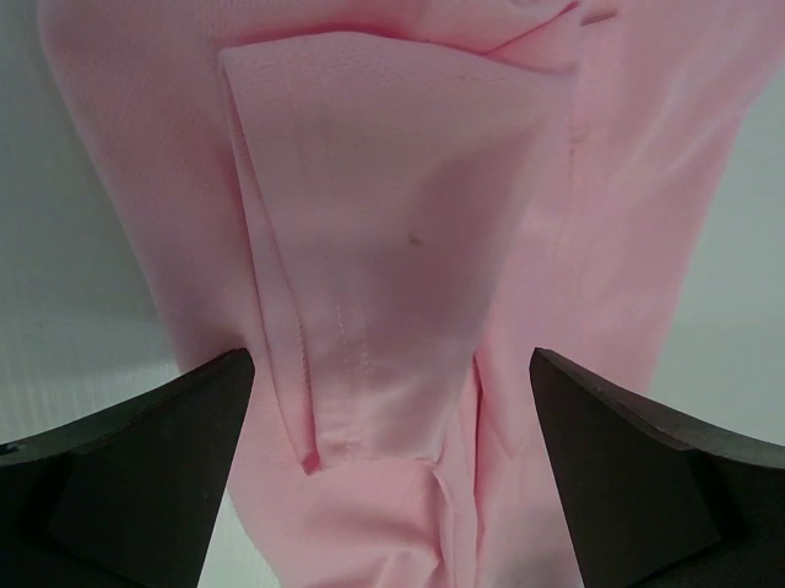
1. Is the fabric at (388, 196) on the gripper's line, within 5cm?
yes
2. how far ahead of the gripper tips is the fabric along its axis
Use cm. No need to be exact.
about 3cm
